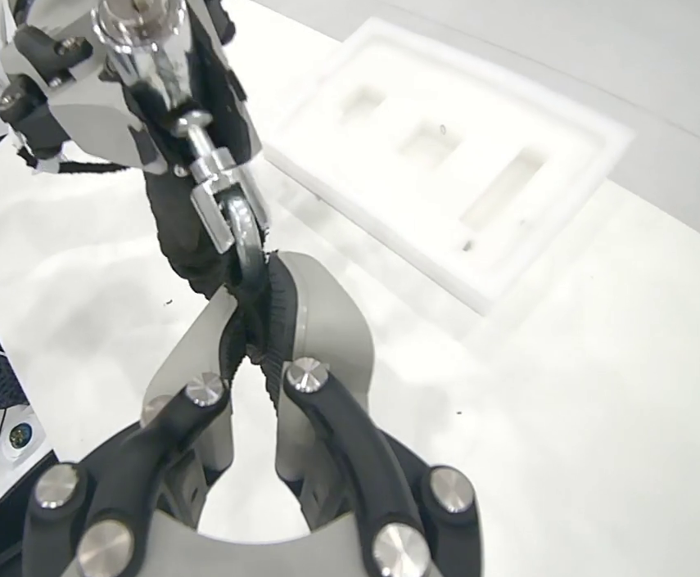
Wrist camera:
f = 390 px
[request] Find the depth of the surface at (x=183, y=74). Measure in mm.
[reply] 78 mm
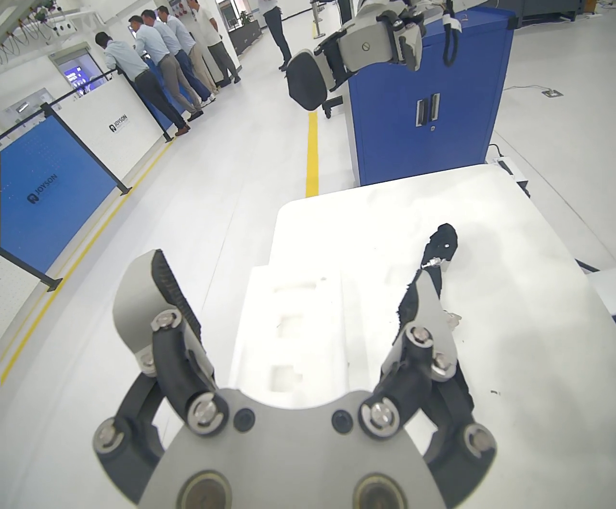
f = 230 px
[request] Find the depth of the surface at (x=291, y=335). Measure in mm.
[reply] 411 mm
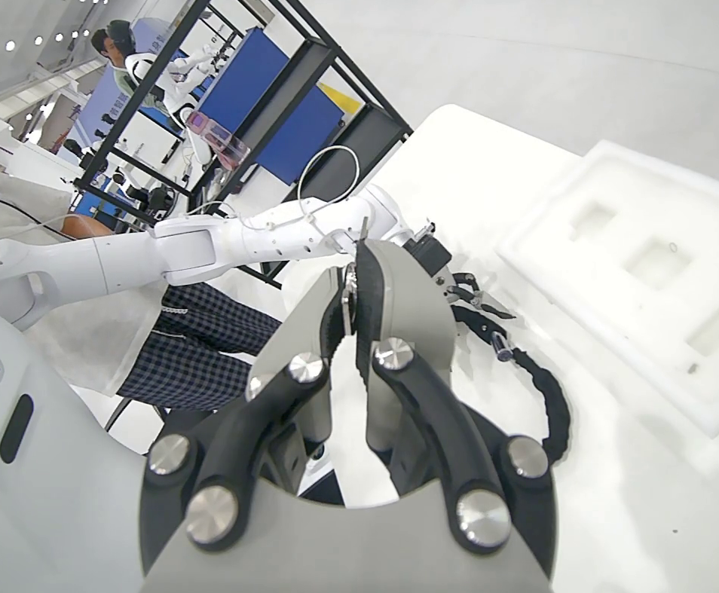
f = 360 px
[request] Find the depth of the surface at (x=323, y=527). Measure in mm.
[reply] 62 mm
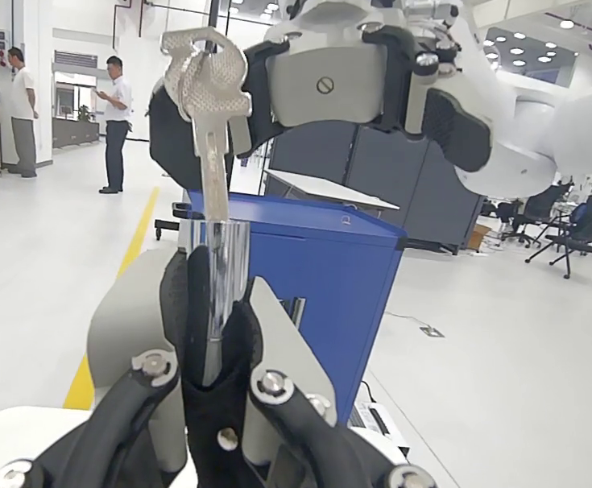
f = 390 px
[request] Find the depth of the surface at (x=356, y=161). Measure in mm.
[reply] 4316 mm
